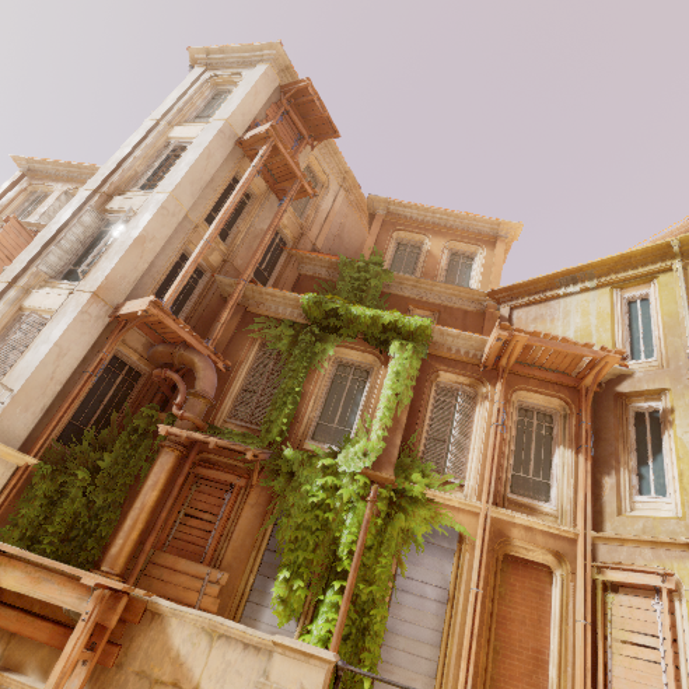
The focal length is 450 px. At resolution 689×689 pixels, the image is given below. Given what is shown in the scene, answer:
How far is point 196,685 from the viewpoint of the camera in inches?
173

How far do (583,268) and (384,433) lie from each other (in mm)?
8662

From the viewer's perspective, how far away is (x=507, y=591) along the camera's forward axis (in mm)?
9658

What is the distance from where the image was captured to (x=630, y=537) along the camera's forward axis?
915cm

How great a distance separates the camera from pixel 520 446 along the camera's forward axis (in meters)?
11.6

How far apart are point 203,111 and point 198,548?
1507 cm

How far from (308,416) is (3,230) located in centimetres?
1425

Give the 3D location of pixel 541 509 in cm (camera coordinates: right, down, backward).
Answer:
(475, 397, -1050)

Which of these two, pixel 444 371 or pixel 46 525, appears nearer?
pixel 46 525

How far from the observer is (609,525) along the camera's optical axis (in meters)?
9.83

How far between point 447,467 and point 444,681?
4.36 m

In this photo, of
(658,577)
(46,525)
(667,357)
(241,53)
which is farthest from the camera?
(241,53)

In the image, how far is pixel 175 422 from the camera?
35.1 ft

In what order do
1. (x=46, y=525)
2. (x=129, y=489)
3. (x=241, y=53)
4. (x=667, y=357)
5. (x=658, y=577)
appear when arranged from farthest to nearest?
(x=241, y=53) > (x=667, y=357) > (x=129, y=489) > (x=46, y=525) > (x=658, y=577)

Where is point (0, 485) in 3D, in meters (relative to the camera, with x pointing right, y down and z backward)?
(-6.82, 2.81, -9.00)

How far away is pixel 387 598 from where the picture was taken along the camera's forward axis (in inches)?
368

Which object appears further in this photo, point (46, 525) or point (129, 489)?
point (129, 489)

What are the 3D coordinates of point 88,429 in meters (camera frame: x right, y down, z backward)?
(-6.26, 2.10, -11.11)

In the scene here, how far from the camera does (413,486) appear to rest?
34.1 feet

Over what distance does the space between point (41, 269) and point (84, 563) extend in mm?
7573

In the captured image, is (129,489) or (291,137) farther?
(291,137)

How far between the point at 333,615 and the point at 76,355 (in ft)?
26.6

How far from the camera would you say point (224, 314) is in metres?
12.5
